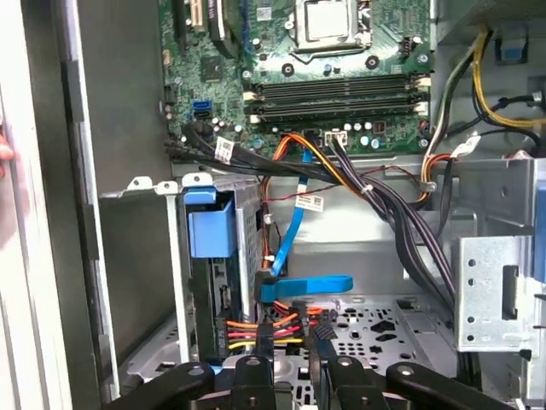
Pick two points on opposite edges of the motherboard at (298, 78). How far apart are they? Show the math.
Real size ≈ 24.2 cm
Edge pixels: (164, 78), (429, 78)
Size in pixels = 429 − 164 = 265 px
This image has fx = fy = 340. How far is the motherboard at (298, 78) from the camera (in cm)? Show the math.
Distance = focal length × real size / size in pixels = 340 × 24.2 / 265 = 31.0 cm
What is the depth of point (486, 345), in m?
0.174
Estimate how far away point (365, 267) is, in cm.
34.2
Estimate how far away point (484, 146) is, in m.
0.301
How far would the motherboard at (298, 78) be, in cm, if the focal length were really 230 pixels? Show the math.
Distance = focal length × real size / size in pixels = 230 × 24.2 / 265 = 21.0 cm
